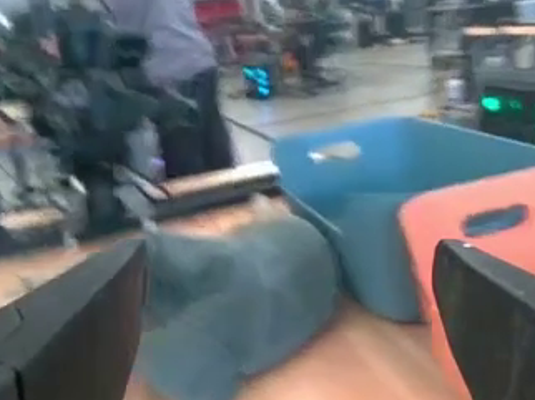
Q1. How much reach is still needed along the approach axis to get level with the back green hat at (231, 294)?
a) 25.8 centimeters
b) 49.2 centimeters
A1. a) 25.8 centimeters

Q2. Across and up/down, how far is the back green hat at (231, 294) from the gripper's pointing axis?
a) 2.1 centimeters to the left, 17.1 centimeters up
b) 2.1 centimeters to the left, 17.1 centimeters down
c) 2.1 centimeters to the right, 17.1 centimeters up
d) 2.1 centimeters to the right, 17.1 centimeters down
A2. b) 2.1 centimeters to the left, 17.1 centimeters down

